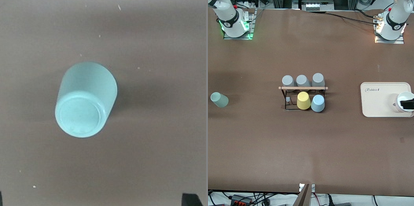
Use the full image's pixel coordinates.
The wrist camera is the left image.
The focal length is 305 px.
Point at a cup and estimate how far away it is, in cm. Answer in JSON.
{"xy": [85, 99], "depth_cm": 32.2}
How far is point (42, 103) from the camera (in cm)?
41.7
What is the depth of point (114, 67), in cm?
39.5
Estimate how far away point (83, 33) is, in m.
0.380
